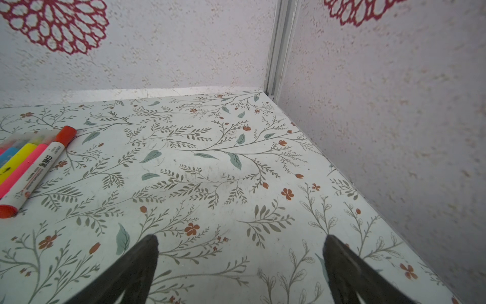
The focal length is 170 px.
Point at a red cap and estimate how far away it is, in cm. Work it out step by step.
Location: (66, 134)
Endpoints: (60, 143), (71, 127)
Apparent span = √((71 − 60)² + (143 − 127)²) = 19 px
Actual span ≈ 2.9 cm
Distance from the camera = focal length × actual span ÷ apparent span = 170 × 2.9 ÷ 19 = 25.9 cm
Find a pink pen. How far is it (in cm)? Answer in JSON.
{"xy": [49, 134], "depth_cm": 26.3}
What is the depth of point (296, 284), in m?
0.158
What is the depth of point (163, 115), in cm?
34.8
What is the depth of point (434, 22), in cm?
18.8
